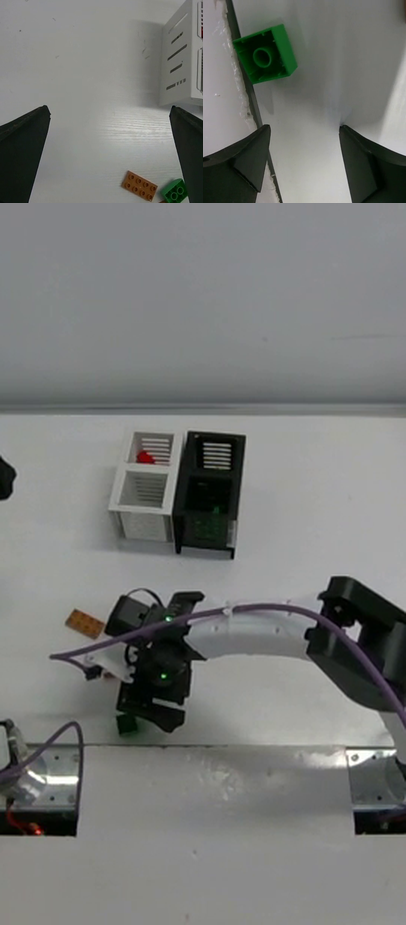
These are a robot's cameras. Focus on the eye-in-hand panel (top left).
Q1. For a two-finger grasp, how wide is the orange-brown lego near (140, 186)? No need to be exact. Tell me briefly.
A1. Around 3 cm, I'd say.

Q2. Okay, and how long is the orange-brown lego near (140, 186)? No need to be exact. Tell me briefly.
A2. Around 7 cm, longest side.

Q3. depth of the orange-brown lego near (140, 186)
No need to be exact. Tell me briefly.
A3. About 39 cm from the camera.

